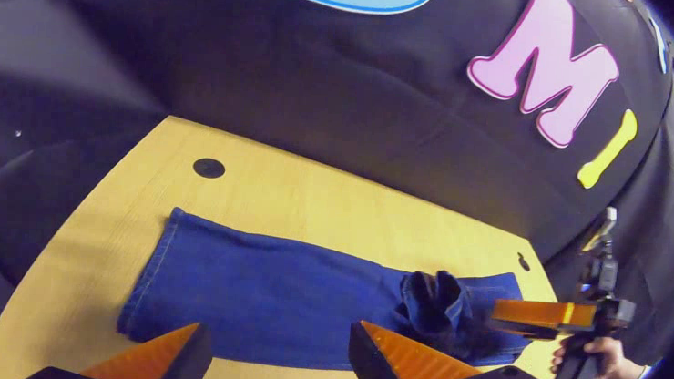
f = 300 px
Give the depth of the spot at pixel (x=283, y=116) relative to the camera. Answer in meters. Leave out the unit.
0.492
The spot at pixel (x=461, y=48) — depth, in meters? Leave out the unit.
0.371
What's nearer the camera in this picture, the spot at pixel (x=158, y=10) or the spot at pixel (x=214, y=57)?
spot at pixel (x=158, y=10)
Quick one: the spot at pixel (x=173, y=344) or the spot at pixel (x=350, y=68), which is farther out from the camera?
spot at pixel (x=350, y=68)
Range to the spot at pixel (x=260, y=84), in meters? Leave out the unit.
0.432
The spot at pixel (x=283, y=116) is how far from the spot at pixel (x=158, y=10), in meters? Leave out the unit.
0.297
